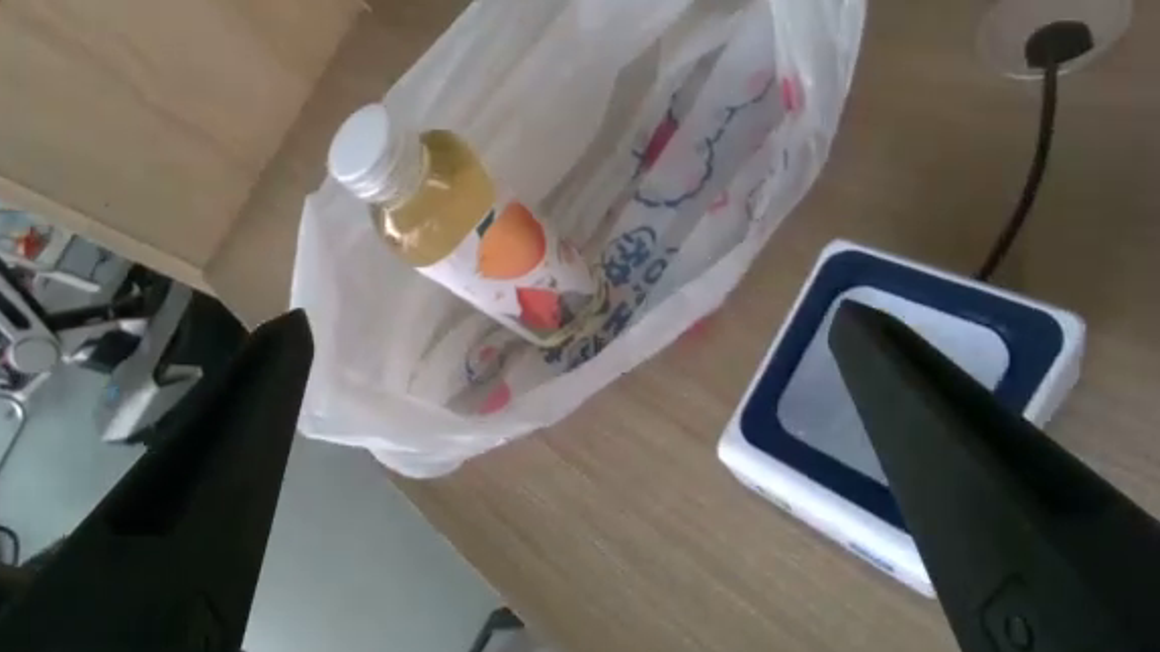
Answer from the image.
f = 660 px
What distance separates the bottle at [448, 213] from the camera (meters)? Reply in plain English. In camera coordinates, the bottle at [448, 213] has a depth of 0.301 m.
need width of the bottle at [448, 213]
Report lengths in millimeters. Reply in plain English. The bottle at [448, 213] is roughly 55 mm across.
